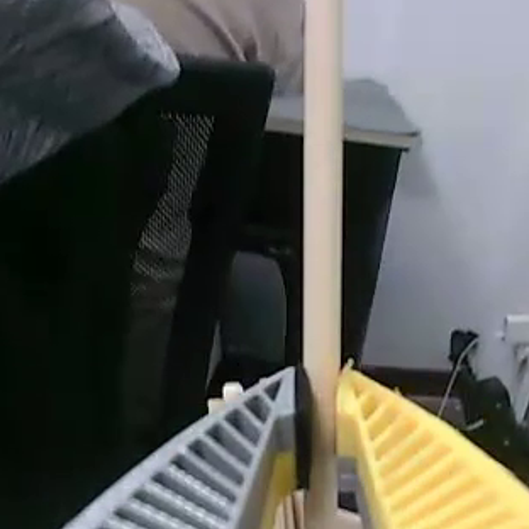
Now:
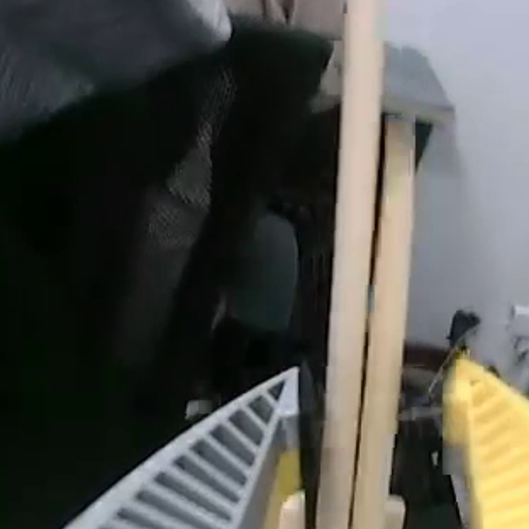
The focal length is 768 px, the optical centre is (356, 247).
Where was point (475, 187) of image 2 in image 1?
[452, 207]
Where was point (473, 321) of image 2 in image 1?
[471, 337]
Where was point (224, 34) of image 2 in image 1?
[174, 70]
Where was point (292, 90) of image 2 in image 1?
[247, 120]
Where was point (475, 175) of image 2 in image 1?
[450, 196]
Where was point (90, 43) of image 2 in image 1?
[59, 91]
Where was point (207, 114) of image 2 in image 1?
[174, 153]
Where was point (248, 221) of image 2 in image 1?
[227, 249]
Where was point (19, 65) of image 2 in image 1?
[0, 118]
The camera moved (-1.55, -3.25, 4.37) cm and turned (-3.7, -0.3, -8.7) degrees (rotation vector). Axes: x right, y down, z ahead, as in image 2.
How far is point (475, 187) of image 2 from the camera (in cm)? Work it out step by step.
Same point in image 1: (452, 207)
Lens distortion: small
Without the rotation = (452, 207) rotated by (3.7, 0.3, 8.7) degrees = (465, 173)
Shift in y = 173 − 187 = -14 px
Pixels from centre = 173 − 247 = -74 px
Depth = (focal length × move down − pixels from centre × move ahead) / shift = (768 × (-3.25) − (-74) × 4.37) / (-14) = (-2496 − (-323.38)) / (-14) = -2172.62 / (-14) = 155.2 cm
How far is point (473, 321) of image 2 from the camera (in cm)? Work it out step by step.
Same point in image 1: (471, 337)
Lens distortion: small
Without the rotation = (471, 337) rotated by (3.7, 0.3, 8.7) degrees = (463, 304)
Shift in y = 304 − 321 = -17 px
Pixels from centre = 304 − 247 = 57 px
Depth = (focal length × move down − pixels from centre × move ahead) / shift = (768 × (-3.25) − 57 × 4.37) / (-17) = (-2496 − 249.09) / (-17) = -2745.09 / (-17) = 161.5 cm
